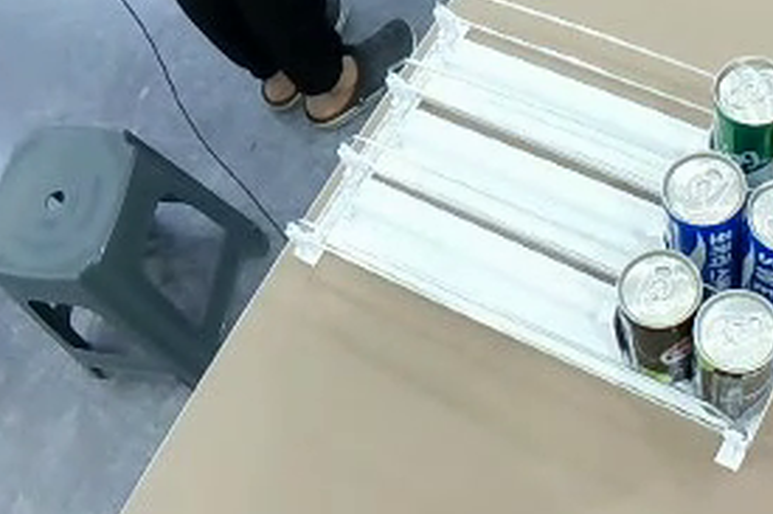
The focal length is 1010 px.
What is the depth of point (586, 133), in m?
0.79
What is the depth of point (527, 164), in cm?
78.6
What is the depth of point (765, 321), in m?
0.58
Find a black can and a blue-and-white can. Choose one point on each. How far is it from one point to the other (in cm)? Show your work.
Black can: at (659, 290), depth: about 60.1 cm
Blue-and-white can: at (701, 186), depth: about 60.4 cm
Gap in the image plane: about 6.8 cm
Depth gap = 60.4 - 60.1 = 0.3 cm
Total distance = sqrt(gap in the image plane^2 + depth gap^2) = sqrt(6.8^2 + 0.3^2) = 6.8 cm
